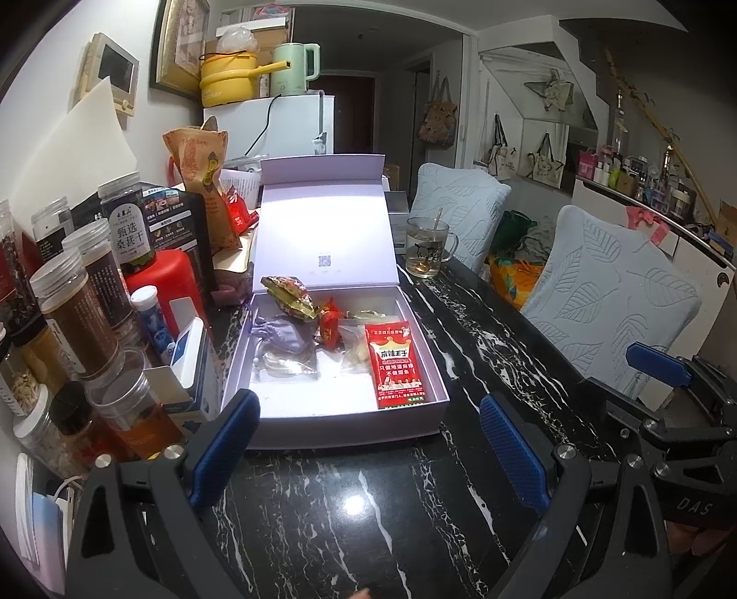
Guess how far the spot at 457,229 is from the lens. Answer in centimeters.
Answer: ~81.5 centimeters
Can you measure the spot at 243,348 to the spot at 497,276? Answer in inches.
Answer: ~61.7 inches
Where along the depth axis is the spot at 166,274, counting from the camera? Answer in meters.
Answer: ~0.266 meters
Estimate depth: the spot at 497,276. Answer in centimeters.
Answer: ~155.8 centimeters
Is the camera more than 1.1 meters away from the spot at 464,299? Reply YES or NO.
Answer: NO
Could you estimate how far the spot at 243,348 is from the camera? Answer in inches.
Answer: ~12.8 inches
